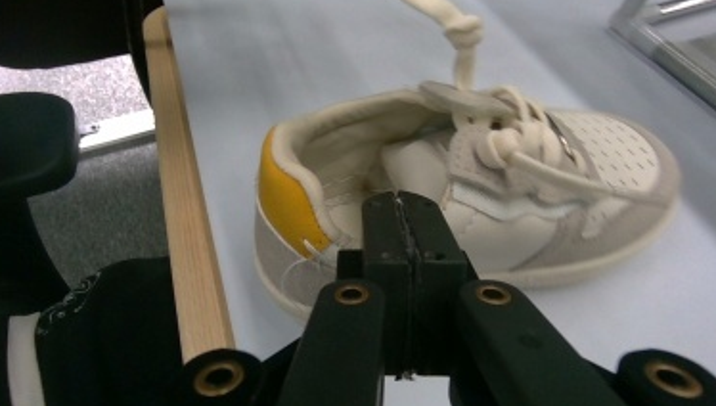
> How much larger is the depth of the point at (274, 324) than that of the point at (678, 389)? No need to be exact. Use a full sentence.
With the point at (678, 389) set to zero depth, the point at (274, 324) sits at 11 cm.
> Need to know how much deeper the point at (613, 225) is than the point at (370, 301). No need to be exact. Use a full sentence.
In this image, the point at (613, 225) is behind the point at (370, 301) by roughly 7 cm.
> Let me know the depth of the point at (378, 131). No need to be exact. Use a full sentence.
The estimated depth of the point at (378, 131) from the camera is 14 cm.
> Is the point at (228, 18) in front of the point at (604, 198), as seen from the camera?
no
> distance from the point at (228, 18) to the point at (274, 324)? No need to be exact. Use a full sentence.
The real-world distance between the point at (228, 18) and the point at (274, 324) is approximately 21 cm.
